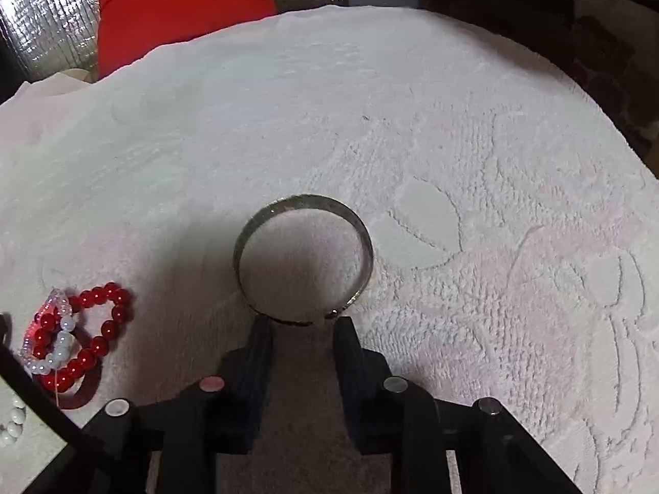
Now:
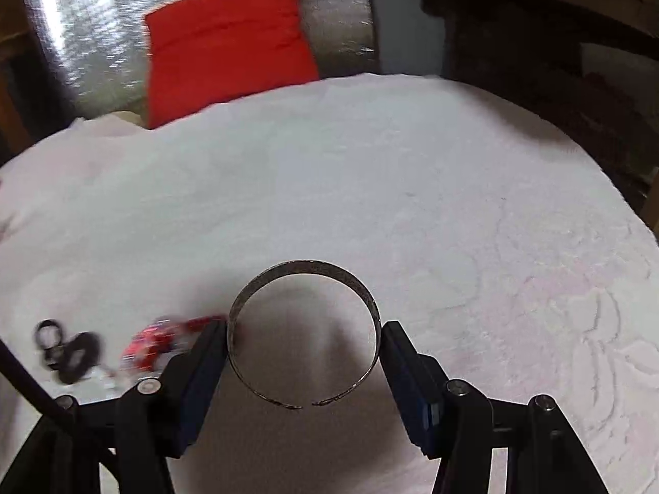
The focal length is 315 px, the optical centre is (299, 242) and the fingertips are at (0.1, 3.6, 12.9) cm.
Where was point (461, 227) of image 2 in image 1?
[440, 156]
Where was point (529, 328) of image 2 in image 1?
[536, 299]
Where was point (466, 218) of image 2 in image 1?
[445, 145]
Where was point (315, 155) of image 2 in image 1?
[258, 82]
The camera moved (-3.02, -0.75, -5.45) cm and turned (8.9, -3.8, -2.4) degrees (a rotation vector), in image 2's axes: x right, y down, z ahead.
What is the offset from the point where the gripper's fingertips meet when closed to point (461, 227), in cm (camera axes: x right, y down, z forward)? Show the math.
Match in image 1: (440, 156)
Lens distortion: too large to triangulate
Depth ~ 21.8 cm
Right of the camera ~ 12.4 cm
Down from the camera ~ -1.2 cm
From the fingertips = (right, down, depth) - fingertips = (12.4, -1.2, 21.8) - (0.1, 3.6, 12.9) = (12.3, -4.8, 8.9) cm
Between the fingers? no
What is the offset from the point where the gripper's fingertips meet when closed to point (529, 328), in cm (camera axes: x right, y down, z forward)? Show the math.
Match in image 1: (536, 299)
Lens distortion: too large to triangulate
Depth ~ 15.2 cm
Right of the camera ~ 14.2 cm
Down from the camera ~ 5.3 cm
From the fingertips = (right, down, depth) - fingertips = (14.2, 5.3, 15.2) - (0.1, 3.6, 12.9) = (14.1, 1.7, 2.3) cm
Between the fingers? no
